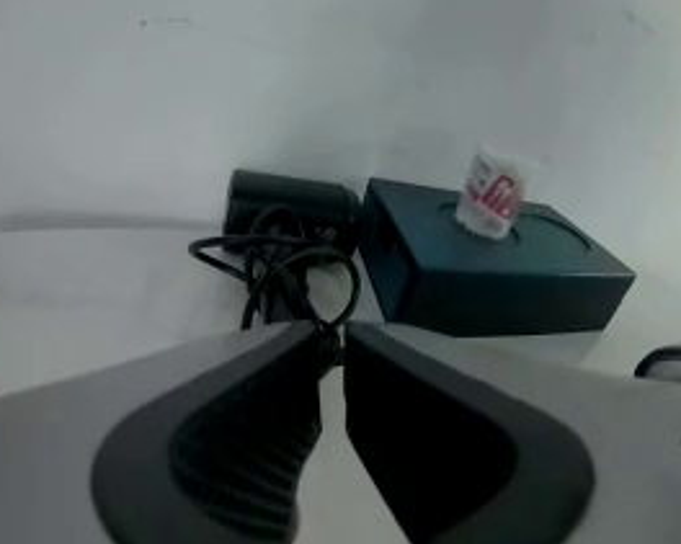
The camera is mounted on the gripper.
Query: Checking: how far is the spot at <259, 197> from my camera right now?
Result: about 319 mm
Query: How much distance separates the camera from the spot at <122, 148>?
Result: about 314 mm
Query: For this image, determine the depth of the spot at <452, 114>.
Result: about 353 mm
